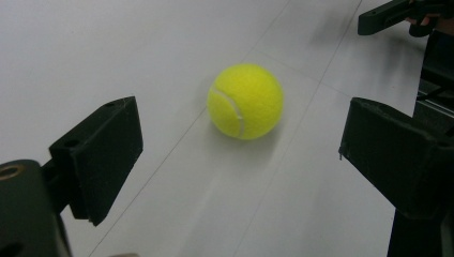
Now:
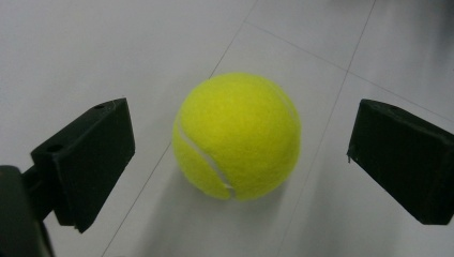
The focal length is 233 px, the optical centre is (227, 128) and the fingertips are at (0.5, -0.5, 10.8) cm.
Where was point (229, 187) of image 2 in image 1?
[240, 118]
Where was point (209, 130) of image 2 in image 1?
[232, 84]
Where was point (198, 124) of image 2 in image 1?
[225, 83]
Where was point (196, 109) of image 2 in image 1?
[224, 76]
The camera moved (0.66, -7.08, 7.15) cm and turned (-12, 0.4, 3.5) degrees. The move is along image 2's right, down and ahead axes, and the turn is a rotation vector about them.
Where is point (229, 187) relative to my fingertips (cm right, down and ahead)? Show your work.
Same point in image 1: (240, 118)
Lens distortion: small
With the camera's turn undone = (240, 118) rotated by (12, -0.4, -3.5) degrees = (237, 67)
Shift in y = 67 - 187 = -120 px
Pixels from centre = 67 - 128 = -61 px
Depth = (focal length * move down - pixels from centre * move ahead) / shift = (233 * (-7.08) - (-61) * 7.15) / (-120) = (-1649.64 - (-436.15)) / (-120) = -1213.49 / (-120) = 10.1 cm
Right of the camera = (x - centre x) * depth / focal length = (229 - 227) * 10.1 / 233 = 0.1 cm
Down from the camera = (y - centre y) * depth / focal length = (187 - 128) * 10.1 / 233 = 2.6 cm
From the fingertips = (right, down, depth) - fingertips = (0.1, 2.6, 10.1) - (0.5, -0.5, 10.8) = (-0.4, 3.1, -0.7) cm
Between the fingers? no
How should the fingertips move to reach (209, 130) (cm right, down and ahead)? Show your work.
Same point in image 1: (232, 84)
Lens distortion: small
With the camera's turn undone = (232, 84) rotated by (12, -0.4, -3.5) degrees = (226, 30)
Shift in y = 30 - 130 = -100 px
Pixels from centre = 30 - 128 = -98 px
Depth = (focal length * move down - pixels from centre * move ahead) / shift = (233 * (-7.08) - (-98) * 7.15) / (-100) = (-1649.64 - (-700.7)) / (-100) = -948.94 / (-100) = 9.5 cm
Right of the camera = (x - centre x) * depth / focal length = (209 - 227) * 9.5 / 233 = -0.7 cm
Down from the camera = (y - centre y) * depth / focal length = (130 - 128) * 9.5 / 233 = 0.1 cm
From the fingertips = (right, down, depth) - fingertips = (-0.7, 0.1, 9.5) - (0.5, -0.5, 10.8) = (-1.2, 0.6, -1.3) cm
Between the fingers? yes
